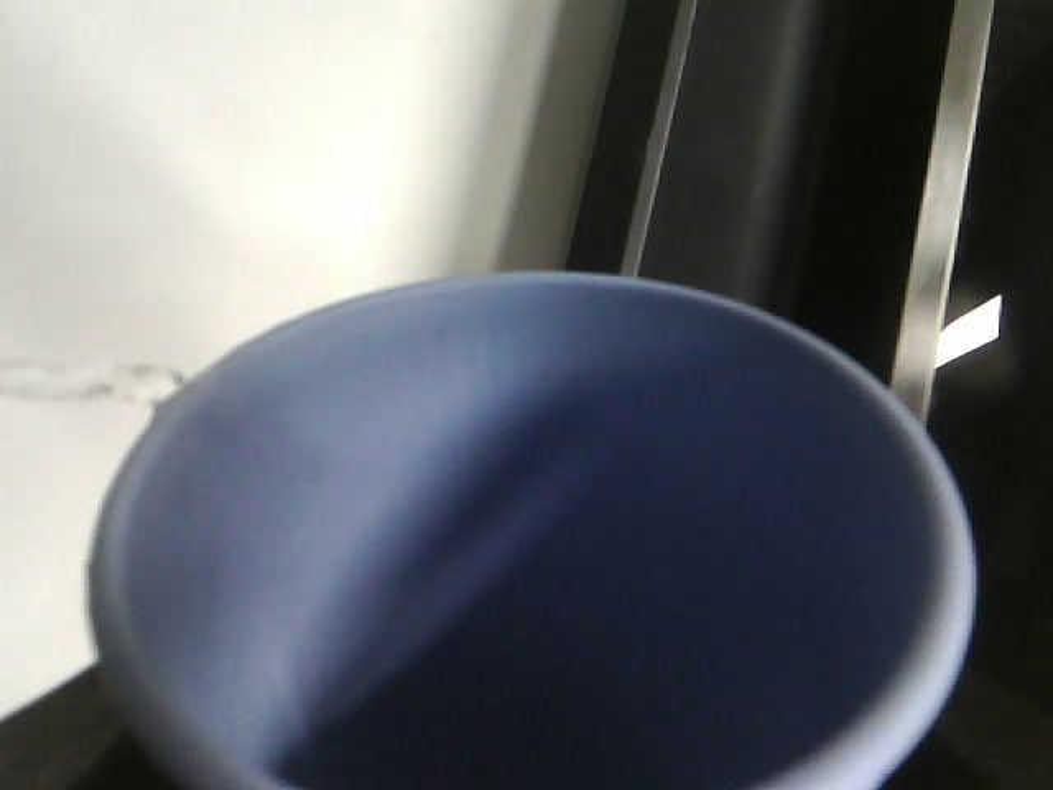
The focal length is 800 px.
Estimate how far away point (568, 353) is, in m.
0.13
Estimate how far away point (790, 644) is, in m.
0.10
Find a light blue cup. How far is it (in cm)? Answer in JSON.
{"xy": [502, 530], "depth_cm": 14.0}
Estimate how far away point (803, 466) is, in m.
0.11
